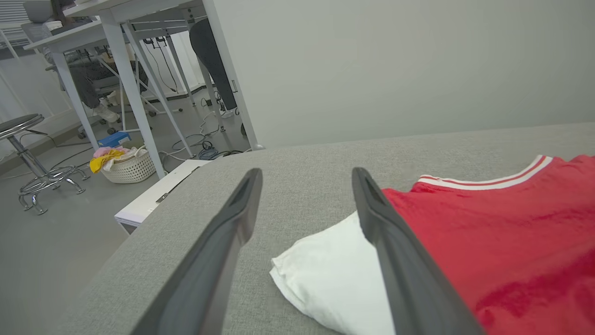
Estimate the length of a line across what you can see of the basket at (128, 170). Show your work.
Physical span ≈ 12.9 cm
Endpoints: (125, 160), (132, 183)
Span in pixels = √((132 - 125)² + (183 - 160)²) = 24 px
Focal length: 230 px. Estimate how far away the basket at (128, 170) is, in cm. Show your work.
Depth = focal length · physical span / span in pixels = 230 · 12.9 / 24 = 123.6 cm
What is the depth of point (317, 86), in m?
0.607
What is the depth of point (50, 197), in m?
1.273
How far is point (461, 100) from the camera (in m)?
0.556
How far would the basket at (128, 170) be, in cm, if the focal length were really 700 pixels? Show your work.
Depth = focal length · physical span / span in pixels = 700 · 12.9 / 24 = 376.2 cm
